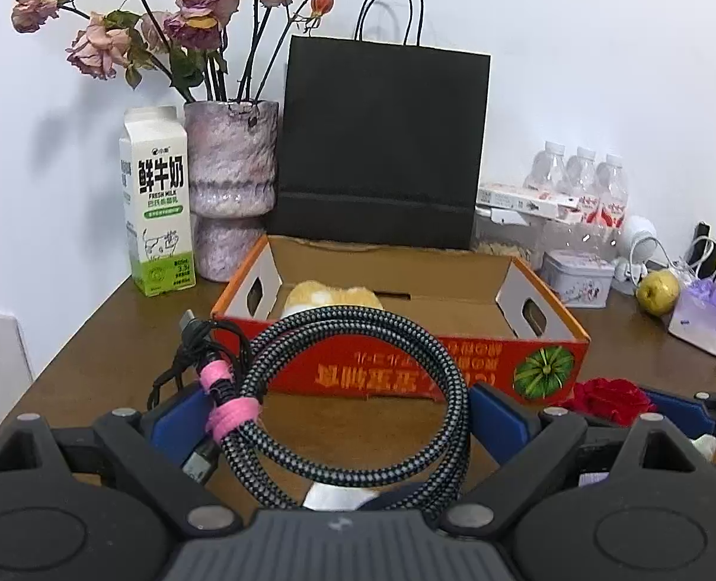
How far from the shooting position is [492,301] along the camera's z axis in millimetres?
581

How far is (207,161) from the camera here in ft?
1.642

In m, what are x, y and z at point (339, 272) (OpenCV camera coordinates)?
(-0.024, -0.023, 0.567)

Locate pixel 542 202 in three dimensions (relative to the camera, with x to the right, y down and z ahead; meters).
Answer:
(0.242, -0.113, 0.537)

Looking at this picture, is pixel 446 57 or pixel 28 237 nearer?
pixel 446 57

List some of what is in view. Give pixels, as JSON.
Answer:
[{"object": "coiled braided cable", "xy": [362, 401]}]

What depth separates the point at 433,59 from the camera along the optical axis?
1.579ft

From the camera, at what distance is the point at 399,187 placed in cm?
54.2

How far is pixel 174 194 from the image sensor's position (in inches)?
19.50

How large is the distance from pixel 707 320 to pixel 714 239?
35.8 cm

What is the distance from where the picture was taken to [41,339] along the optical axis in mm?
725

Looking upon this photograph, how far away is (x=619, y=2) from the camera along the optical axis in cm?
53.5

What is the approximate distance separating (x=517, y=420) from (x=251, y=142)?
481mm

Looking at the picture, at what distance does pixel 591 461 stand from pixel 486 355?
0.275 m

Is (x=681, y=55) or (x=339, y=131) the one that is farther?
(x=681, y=55)

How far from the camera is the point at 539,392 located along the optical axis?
372 mm

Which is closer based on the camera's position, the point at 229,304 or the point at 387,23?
the point at 229,304

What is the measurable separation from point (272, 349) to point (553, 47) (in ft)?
2.217
